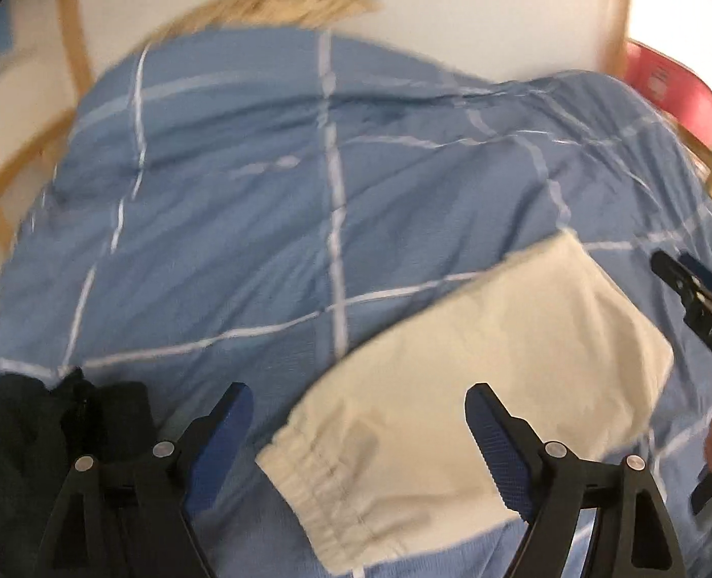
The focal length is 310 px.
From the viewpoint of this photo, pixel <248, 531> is 17 centimetres away.
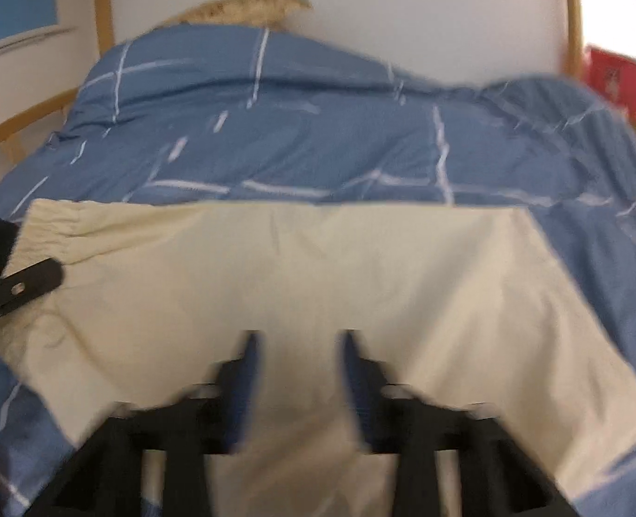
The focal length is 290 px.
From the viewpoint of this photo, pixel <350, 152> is 28 centimetres away.
